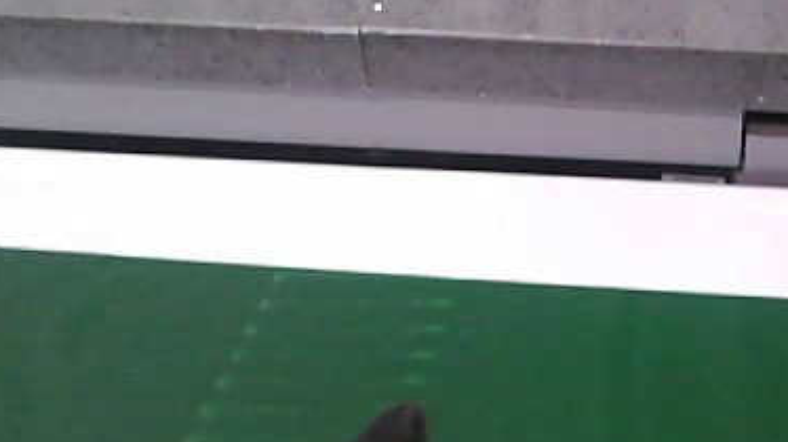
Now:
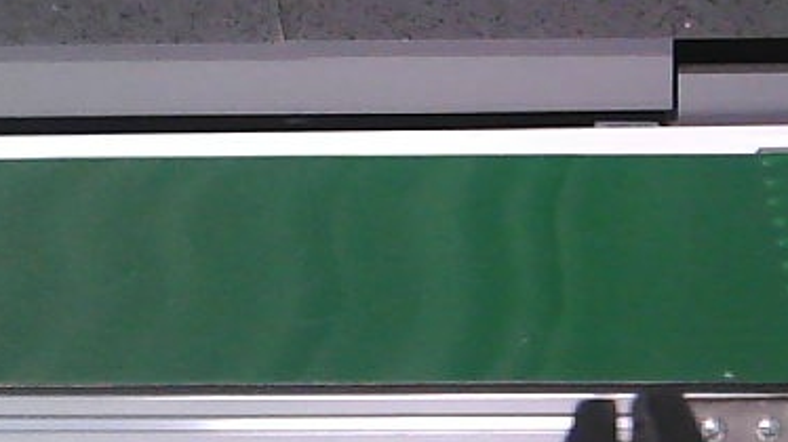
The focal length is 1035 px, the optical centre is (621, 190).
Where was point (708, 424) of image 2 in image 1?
out of view
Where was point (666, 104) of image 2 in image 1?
[733, 160]
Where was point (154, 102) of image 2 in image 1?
[242, 129]
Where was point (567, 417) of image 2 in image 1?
out of view
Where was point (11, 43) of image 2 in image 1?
[108, 74]
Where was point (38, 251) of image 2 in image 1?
[159, 384]
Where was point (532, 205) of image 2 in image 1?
[606, 357]
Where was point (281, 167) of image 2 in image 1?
[373, 285]
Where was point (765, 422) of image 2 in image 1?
out of view
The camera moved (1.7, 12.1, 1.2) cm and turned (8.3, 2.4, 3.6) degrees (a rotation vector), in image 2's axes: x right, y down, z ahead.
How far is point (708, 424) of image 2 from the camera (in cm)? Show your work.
Match in image 1: out of view, so can't triangulate
Depth by eye: about 29.3 cm
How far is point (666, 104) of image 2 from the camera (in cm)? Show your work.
Match in image 1: (733, 160)
Lens distortion: small
With the camera's turn undone = (733, 160) rotated by (-8.3, -2.4, -3.6) degrees = (692, 305)
Parallax in y = 305 - 104 = 201 px
Pixels from centre = 305 - 190 = 115 px
Depth = (focal length * move down - pixels from centre * move ahead) / parallax = (1035 * 12.1 - 115 * 1.2) / 201 = (12523.5 - 138) / 201 = 12385.5 / 201 = 61.6 cm
